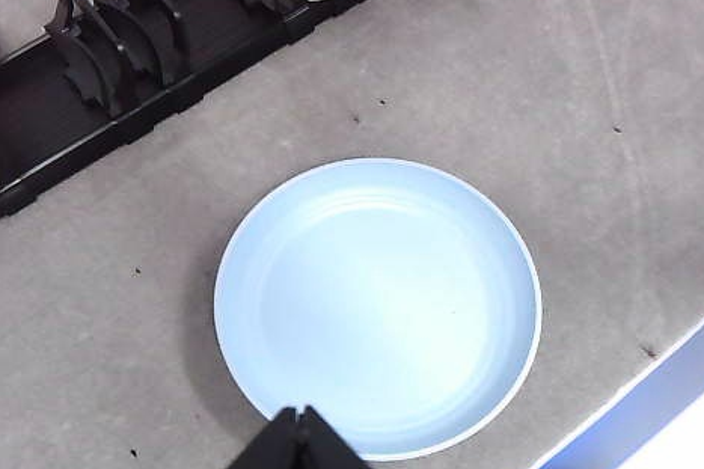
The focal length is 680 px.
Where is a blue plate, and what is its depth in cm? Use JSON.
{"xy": [379, 300], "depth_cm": 44.0}
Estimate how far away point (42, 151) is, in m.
0.498
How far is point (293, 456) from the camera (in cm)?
10.8
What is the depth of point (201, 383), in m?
0.430
